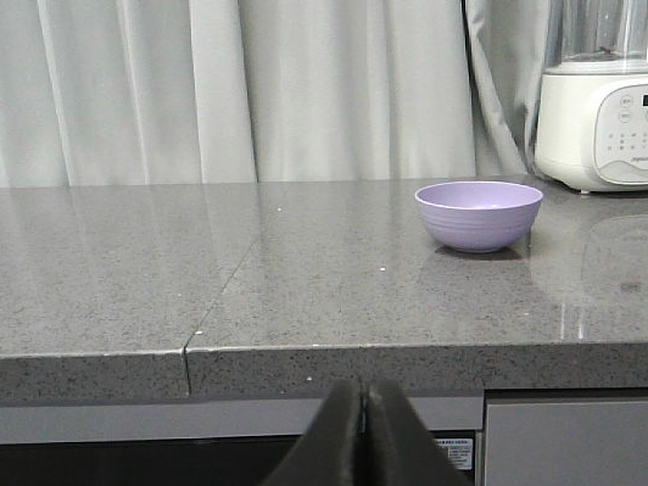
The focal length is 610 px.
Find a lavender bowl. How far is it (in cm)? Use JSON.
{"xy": [470, 216], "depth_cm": 59.7}
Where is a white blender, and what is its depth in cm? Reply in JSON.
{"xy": [619, 122], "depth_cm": 81.8}
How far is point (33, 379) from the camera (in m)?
0.464
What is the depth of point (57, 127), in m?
1.049
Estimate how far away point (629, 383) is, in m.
0.463
